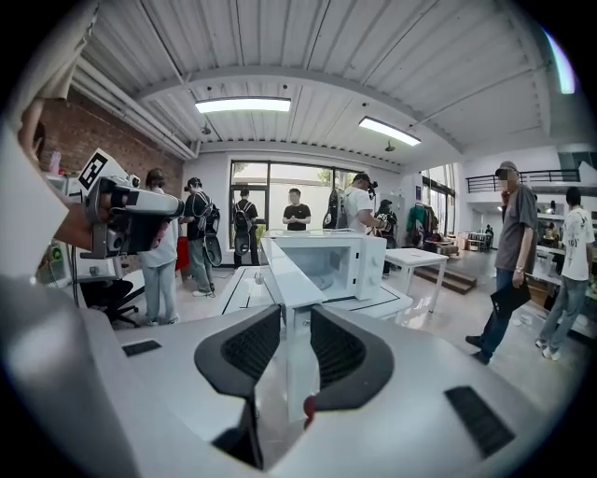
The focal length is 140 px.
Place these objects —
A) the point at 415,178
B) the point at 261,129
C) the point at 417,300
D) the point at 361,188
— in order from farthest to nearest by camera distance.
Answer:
1. the point at 415,178
2. the point at 261,129
3. the point at 417,300
4. the point at 361,188

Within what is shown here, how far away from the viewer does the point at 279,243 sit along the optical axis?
0.464 metres

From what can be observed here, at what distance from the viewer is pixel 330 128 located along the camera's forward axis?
2319 mm

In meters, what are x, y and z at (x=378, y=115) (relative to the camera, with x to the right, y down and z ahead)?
(1.332, -2.014, 1.729)

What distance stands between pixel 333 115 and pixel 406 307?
2766 mm

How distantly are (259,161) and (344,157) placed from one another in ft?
7.042

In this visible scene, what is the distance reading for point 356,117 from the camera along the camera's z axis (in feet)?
6.203

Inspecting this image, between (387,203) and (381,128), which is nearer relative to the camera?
(381,128)

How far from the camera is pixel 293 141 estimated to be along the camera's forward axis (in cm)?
287.7

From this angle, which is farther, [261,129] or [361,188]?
[261,129]

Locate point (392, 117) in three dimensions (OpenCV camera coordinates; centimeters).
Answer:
(158.0, -200.2, 168.1)

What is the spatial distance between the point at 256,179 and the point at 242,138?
1023 millimetres

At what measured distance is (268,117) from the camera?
2006 millimetres

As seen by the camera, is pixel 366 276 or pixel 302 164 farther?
pixel 302 164

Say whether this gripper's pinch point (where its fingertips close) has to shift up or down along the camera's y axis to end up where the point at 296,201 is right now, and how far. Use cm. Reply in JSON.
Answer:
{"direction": "up", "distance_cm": 69.1}

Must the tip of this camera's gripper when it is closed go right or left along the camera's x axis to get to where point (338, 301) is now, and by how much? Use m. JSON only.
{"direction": "right", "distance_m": 0.164}

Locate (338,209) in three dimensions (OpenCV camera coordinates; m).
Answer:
(0.411, -0.275, 1.409)

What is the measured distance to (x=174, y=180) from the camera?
7.891 feet

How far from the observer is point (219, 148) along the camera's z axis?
2.681m

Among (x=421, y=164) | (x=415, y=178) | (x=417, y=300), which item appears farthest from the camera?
(x=415, y=178)

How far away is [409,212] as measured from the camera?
366.1 centimetres

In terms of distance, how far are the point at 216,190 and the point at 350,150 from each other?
11.187ft

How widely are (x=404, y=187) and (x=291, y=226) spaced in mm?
3820

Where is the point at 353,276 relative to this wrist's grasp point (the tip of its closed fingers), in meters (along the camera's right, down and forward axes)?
(0.222, 0.106, 0.414)

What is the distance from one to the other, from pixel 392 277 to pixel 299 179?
3.205 metres

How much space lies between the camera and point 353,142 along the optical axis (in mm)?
2756

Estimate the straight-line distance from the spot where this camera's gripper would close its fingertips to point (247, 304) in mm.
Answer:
474
